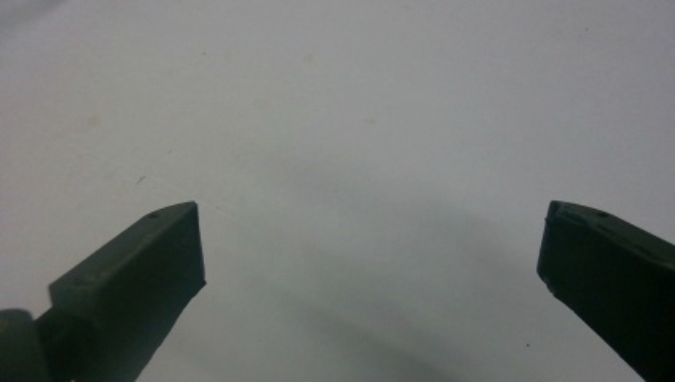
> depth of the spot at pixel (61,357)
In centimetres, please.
5.1
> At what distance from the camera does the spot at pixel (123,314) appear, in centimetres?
6.2
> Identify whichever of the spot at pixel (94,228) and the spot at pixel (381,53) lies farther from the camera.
spot at pixel (381,53)
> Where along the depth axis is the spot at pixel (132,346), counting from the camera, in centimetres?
6.5
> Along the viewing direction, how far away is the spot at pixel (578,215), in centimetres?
7.9
